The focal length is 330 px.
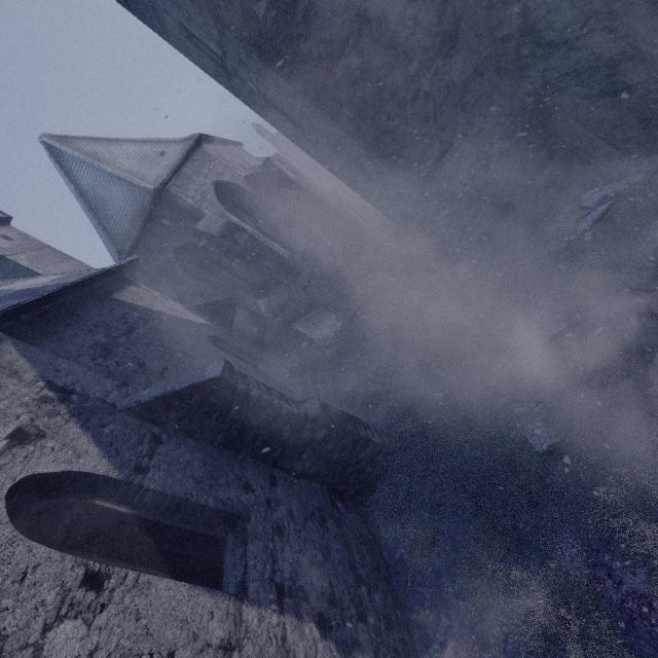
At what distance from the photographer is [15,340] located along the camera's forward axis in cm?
512

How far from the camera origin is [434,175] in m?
6.00

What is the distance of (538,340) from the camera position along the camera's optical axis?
16.7 ft

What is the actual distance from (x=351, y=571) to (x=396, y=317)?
18.5ft

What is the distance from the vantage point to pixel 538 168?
628cm

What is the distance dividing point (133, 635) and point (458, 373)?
5.69 metres

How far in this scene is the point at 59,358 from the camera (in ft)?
17.5

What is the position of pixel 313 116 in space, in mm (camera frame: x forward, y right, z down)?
(5812, -282, -3751)

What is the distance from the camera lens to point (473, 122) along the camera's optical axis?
5.82 m

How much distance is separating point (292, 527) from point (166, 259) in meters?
9.63

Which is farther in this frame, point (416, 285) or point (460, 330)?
point (416, 285)

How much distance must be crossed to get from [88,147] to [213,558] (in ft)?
44.4

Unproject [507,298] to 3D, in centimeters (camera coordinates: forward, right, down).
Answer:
(593, 322, -55)

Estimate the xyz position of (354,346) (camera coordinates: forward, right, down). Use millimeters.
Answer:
(10984, 841, 601)

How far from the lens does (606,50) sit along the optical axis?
4.36 meters

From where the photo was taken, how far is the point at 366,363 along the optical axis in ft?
32.0

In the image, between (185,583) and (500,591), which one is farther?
(500,591)

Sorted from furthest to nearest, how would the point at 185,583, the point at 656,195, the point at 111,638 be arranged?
1. the point at 656,195
2. the point at 185,583
3. the point at 111,638

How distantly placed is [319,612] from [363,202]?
1937 cm

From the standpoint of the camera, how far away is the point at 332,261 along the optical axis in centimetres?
1308

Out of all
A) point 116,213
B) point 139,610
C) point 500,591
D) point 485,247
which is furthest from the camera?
point 116,213

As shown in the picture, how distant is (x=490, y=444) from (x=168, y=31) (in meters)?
9.69

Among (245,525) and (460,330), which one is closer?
(245,525)
